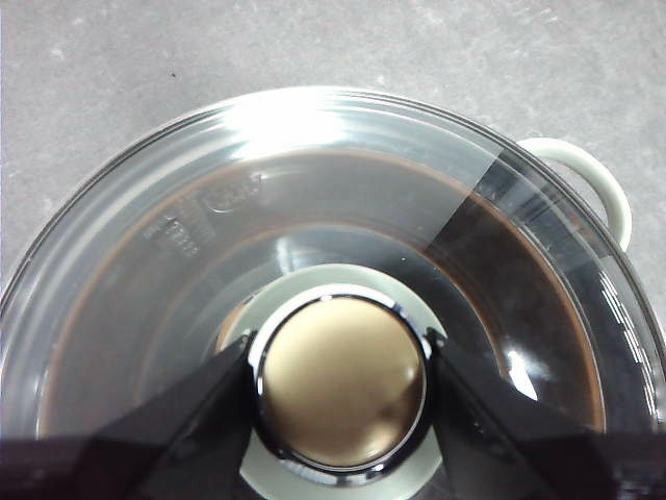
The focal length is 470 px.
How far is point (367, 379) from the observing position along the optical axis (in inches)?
4.32

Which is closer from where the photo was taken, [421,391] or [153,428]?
[153,428]

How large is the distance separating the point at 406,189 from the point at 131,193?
0.325 feet

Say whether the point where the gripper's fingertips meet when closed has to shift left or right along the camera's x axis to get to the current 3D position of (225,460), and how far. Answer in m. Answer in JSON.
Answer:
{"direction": "left", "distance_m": 0.026}

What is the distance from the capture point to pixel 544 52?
0.38m

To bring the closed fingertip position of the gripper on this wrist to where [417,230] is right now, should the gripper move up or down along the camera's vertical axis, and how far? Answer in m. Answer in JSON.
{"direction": "up", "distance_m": 0.035}

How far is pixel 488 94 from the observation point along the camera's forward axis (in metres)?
0.36

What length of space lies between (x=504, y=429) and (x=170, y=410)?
60 millimetres

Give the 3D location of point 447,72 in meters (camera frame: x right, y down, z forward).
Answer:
(0.083, -0.139, 0.369)

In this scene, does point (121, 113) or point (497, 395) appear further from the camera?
point (121, 113)

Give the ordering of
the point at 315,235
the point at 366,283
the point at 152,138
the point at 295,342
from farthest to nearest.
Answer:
the point at 315,235, the point at 152,138, the point at 366,283, the point at 295,342

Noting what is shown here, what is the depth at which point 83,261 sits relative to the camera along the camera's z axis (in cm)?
16.3

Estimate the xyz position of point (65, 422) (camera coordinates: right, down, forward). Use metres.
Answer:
(-0.095, 0.059, 0.163)

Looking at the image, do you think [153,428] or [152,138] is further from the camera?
[152,138]

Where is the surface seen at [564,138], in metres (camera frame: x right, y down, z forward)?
(0.168, -0.084, 0.356)

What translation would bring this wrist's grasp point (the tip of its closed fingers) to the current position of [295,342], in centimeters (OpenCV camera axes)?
(-1.1, -0.5, -2.2)

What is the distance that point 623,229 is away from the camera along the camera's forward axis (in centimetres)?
21.0

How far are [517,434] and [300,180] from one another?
0.12 meters

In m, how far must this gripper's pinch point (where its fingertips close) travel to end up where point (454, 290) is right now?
0.07

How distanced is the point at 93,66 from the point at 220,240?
262 mm

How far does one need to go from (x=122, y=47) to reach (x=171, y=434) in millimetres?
364

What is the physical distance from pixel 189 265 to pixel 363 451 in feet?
0.34

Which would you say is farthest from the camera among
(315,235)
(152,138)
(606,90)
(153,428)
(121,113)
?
(606,90)

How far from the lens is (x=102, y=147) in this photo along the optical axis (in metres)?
0.34

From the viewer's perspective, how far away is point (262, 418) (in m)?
0.11

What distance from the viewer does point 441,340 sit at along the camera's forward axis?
0.12 metres

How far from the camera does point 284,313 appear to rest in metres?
0.11
